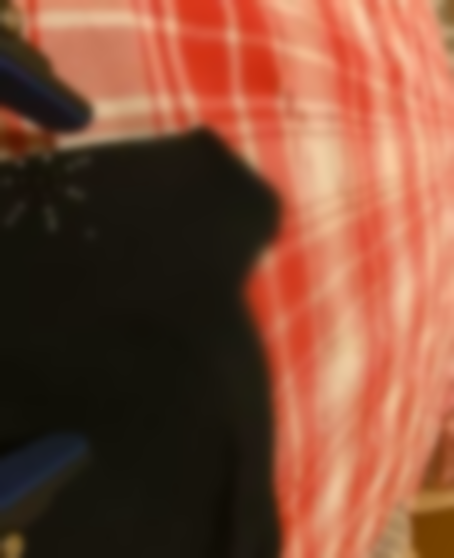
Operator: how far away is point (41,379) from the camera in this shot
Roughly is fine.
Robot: Approx. 98 millimetres
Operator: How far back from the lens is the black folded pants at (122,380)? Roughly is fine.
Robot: Approx. 116 millimetres
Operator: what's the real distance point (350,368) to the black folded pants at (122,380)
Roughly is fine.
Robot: Approx. 231 millimetres
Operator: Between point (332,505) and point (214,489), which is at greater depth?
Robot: Point (332,505)
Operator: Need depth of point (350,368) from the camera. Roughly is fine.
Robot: Approx. 293 millimetres
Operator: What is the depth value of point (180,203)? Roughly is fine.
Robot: Approx. 125 millimetres
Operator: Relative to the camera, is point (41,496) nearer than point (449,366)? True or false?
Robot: True
